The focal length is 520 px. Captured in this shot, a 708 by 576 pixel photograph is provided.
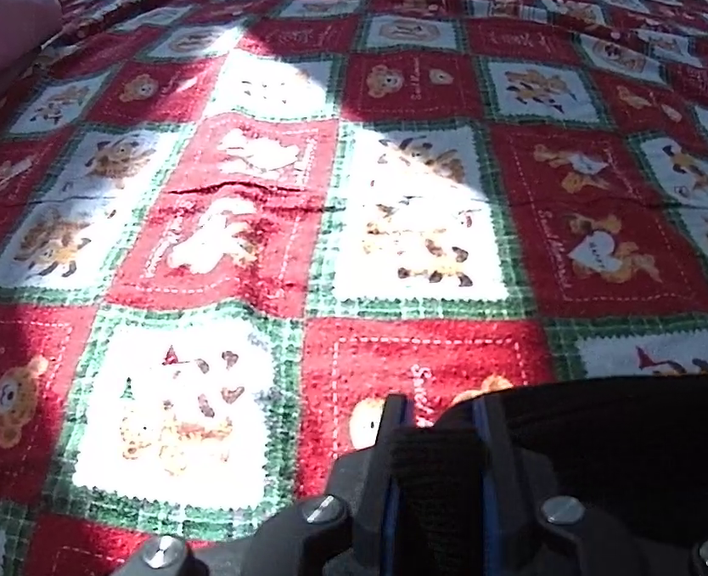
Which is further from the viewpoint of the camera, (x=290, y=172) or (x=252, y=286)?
(x=290, y=172)

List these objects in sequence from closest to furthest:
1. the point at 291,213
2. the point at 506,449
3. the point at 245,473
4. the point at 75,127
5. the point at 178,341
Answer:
1. the point at 506,449
2. the point at 245,473
3. the point at 178,341
4. the point at 291,213
5. the point at 75,127

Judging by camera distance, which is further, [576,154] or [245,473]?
[576,154]

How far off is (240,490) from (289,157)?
17.6 cm

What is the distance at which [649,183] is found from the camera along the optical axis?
0.838ft

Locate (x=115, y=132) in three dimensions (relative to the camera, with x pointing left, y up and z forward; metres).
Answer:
(0.153, 0.095, 0.294)

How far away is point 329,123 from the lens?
0.957 ft

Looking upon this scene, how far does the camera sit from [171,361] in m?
0.182

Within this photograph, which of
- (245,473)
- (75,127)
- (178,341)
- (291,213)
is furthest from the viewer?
(75,127)

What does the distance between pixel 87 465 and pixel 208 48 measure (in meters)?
0.337

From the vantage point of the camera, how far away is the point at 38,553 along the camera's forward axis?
0.130 meters

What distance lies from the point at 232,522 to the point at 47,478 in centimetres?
7.0

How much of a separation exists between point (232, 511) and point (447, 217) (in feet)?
0.511

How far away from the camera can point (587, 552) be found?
0.205 ft

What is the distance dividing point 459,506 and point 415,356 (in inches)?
3.54

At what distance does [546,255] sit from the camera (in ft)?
0.707

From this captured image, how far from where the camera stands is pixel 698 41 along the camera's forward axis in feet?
1.452

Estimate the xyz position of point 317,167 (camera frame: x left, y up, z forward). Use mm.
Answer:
(20, 61, 262)

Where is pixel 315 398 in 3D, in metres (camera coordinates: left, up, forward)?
(0.014, -0.037, 0.172)

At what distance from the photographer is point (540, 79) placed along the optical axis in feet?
1.078

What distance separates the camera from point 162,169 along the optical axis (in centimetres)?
26.4

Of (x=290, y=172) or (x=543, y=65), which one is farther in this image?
(x=543, y=65)
